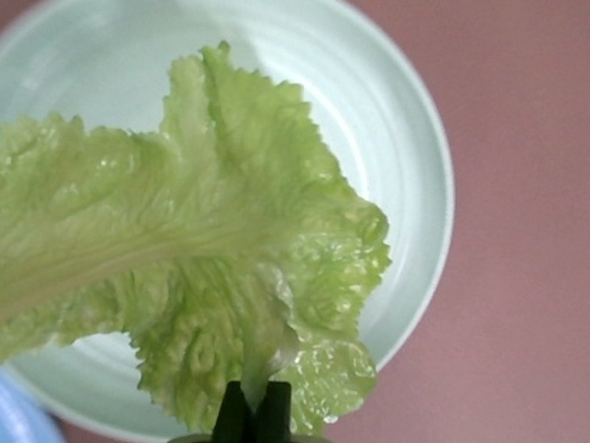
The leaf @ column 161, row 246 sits 14 centimetres from the camera.
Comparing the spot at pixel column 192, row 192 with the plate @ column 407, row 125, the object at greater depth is the plate @ column 407, row 125.
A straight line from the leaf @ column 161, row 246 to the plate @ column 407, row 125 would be 12 centimetres long.
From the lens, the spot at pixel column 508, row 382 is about 30 centimetres away.
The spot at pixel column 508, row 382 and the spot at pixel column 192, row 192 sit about 24 centimetres from each other.
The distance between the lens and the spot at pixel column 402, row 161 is 23 centimetres.
